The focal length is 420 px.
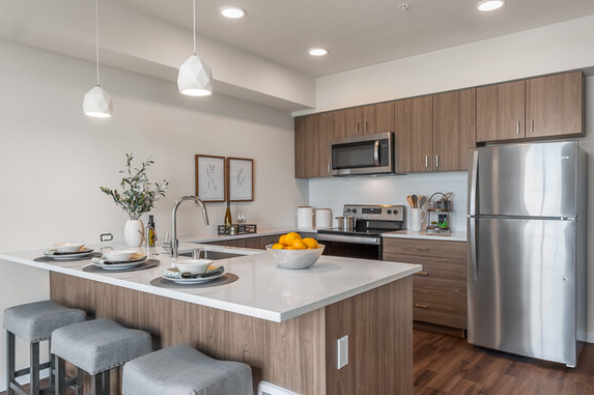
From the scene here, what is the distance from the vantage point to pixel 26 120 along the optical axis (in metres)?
2.84

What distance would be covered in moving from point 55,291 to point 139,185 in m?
1.02

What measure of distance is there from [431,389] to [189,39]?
3.15 metres

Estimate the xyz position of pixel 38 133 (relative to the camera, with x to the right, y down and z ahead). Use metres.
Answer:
(-1.77, -0.44, 2.90)

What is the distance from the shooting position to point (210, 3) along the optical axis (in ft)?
9.83

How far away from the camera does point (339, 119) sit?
4.68 m

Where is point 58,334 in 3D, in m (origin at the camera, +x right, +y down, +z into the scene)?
(-1.14, 0.66, 2.03)

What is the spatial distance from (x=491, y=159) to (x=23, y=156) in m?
3.32

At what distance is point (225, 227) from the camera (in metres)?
4.05

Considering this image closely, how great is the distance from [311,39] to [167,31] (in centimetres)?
121

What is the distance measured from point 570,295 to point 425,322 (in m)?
1.26

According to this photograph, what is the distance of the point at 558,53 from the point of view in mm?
3345

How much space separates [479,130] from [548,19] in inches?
38.2

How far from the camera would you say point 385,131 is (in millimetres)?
4325

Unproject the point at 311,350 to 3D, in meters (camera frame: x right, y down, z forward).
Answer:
(0.05, 0.56, 1.52)

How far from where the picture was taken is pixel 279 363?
1631 mm

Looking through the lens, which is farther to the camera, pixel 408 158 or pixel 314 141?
pixel 314 141

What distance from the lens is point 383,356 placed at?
72.7 inches

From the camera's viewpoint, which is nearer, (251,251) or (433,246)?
(251,251)

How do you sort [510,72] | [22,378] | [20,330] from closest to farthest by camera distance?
[20,330], [22,378], [510,72]

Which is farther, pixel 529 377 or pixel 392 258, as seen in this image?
pixel 392 258

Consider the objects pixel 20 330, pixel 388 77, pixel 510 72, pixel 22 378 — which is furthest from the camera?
pixel 388 77

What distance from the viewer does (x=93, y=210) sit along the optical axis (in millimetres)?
3198
